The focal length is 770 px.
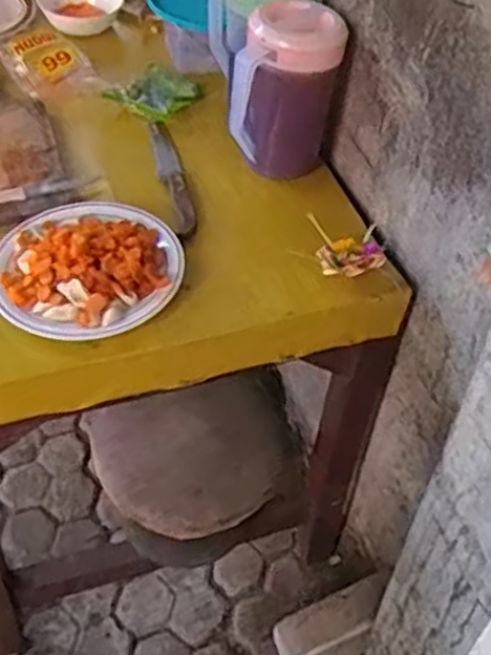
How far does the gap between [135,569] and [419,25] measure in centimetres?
93.9

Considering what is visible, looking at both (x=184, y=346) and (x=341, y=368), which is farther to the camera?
(x=341, y=368)

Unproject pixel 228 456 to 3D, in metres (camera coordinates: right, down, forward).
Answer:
(-0.024, 0.181, 1.133)

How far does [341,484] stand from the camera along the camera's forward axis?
1.360m

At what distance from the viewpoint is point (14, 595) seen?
4.164 ft

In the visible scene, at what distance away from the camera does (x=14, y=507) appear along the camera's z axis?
1.556 metres

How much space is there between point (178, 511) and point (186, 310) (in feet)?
1.125

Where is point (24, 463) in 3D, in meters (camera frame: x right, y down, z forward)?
(-0.461, 0.279, 1.674)

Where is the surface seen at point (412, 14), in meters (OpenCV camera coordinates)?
(0.190, -0.356, 0.838)

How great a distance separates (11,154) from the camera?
1033 mm

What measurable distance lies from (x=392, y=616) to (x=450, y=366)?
365 mm

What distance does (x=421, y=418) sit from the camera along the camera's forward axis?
1.086 metres

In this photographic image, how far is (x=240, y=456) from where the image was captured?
3.694 feet

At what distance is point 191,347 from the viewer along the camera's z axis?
905 millimetres

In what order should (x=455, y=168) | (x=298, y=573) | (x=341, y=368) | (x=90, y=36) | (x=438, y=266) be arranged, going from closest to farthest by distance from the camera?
(x=455, y=168) < (x=438, y=266) < (x=341, y=368) < (x=90, y=36) < (x=298, y=573)

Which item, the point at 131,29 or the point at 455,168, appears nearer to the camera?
the point at 455,168

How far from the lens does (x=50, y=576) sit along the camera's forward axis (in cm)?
126.7

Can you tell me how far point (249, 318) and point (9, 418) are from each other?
288 mm

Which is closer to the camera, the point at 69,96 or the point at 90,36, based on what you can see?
the point at 69,96

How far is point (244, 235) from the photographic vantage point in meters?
1.025

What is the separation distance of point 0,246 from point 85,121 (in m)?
0.316

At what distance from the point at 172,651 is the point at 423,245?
0.892m

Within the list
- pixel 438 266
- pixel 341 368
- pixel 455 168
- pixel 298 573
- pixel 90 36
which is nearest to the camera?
pixel 455 168
